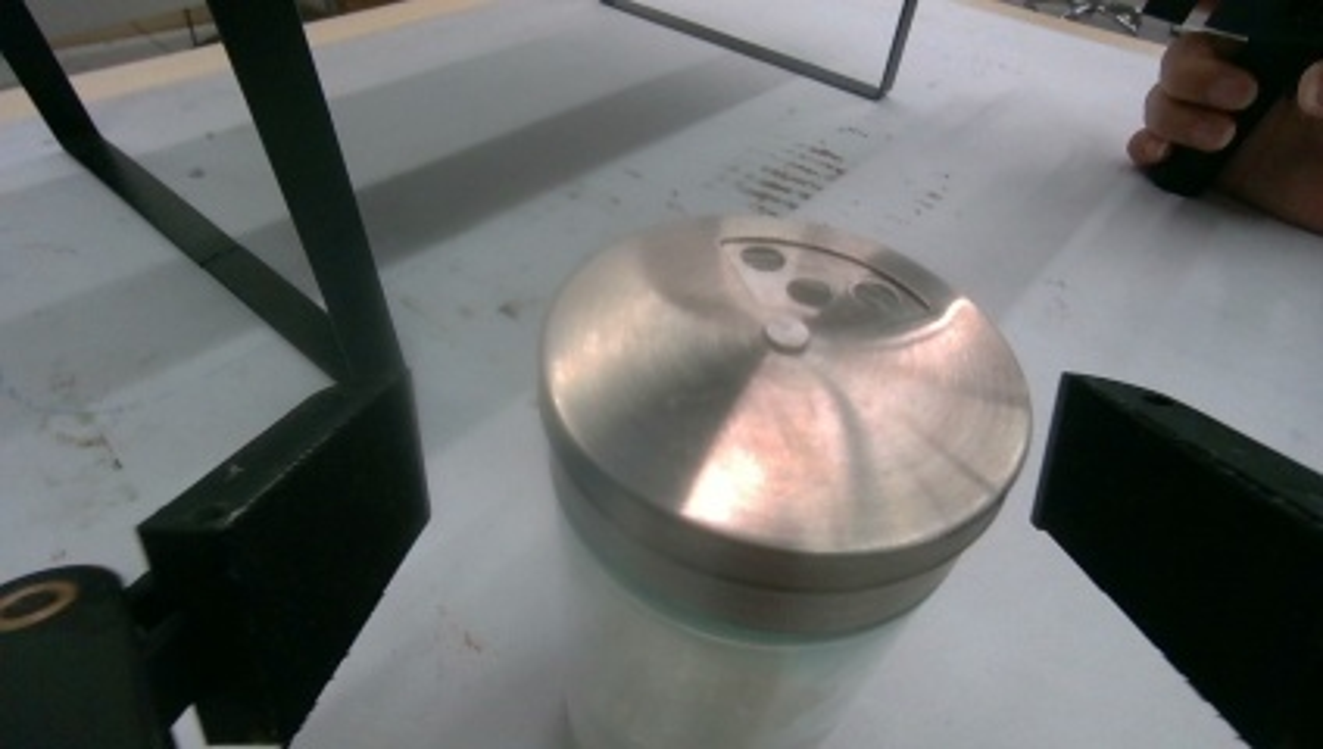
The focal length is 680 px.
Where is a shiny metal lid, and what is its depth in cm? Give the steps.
Location: (787, 394)
Opposite edges: (547, 425), (1028, 425)
Span in the image = 1028 - 547 = 481 px
Real span ≈ 4.4 cm
Distance = focal length · real span / span in the image = 680 · 4.4 / 481 = 6.2 cm
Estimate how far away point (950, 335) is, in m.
0.072
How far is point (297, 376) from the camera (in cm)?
19.6
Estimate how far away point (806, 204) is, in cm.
28.6
